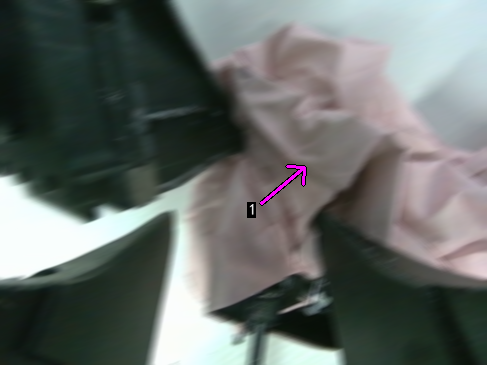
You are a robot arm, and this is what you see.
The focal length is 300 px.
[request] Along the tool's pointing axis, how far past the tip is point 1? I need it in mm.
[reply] 8 mm.
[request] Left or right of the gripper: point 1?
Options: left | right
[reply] right
